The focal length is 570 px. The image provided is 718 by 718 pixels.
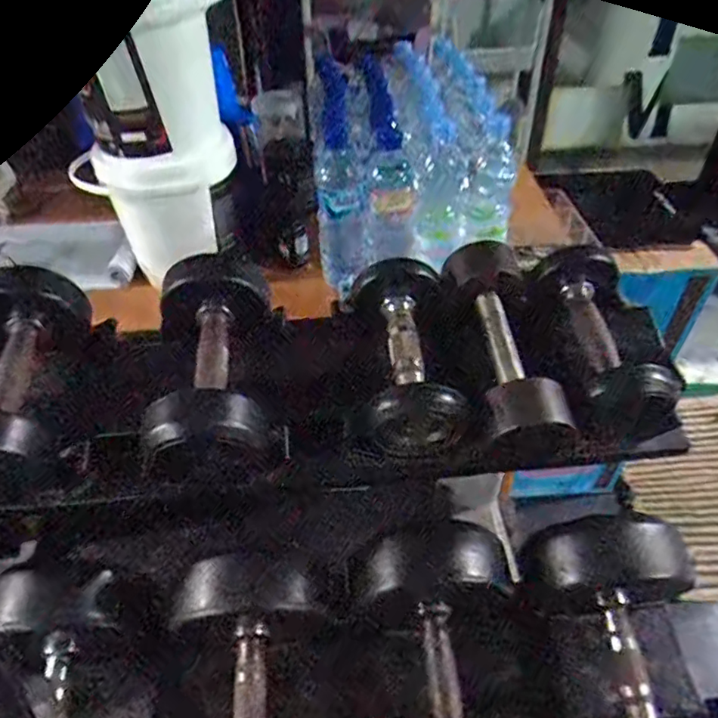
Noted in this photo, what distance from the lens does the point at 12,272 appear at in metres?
0.638

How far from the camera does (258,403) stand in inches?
24.23

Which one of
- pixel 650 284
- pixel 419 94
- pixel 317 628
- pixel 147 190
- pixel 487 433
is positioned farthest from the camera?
pixel 650 284

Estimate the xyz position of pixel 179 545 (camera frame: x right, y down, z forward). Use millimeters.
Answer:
(-207, 214, 658)

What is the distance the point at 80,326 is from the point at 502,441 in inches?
19.16

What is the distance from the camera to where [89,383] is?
25.11 inches

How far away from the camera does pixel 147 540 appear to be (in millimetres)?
654

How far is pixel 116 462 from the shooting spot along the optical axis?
63.4cm

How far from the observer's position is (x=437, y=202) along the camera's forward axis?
2.681 feet

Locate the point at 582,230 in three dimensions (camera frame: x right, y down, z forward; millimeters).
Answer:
(360, -208, 921)

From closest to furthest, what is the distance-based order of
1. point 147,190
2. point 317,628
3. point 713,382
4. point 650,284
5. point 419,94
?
point 317,628
point 147,190
point 419,94
point 650,284
point 713,382

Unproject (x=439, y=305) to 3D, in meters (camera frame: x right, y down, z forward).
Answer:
(0.092, -0.061, 0.650)

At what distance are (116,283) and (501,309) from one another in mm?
604

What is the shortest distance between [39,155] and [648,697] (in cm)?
130.0

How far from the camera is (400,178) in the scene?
781 millimetres

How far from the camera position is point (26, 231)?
1.108m

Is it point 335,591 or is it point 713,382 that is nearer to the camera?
point 335,591

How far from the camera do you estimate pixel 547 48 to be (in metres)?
2.273

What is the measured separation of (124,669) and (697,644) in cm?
126.7

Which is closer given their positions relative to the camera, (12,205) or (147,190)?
(147,190)

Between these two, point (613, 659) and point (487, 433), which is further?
point (613, 659)

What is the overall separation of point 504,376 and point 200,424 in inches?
13.19

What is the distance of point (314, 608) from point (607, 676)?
35.6 centimetres
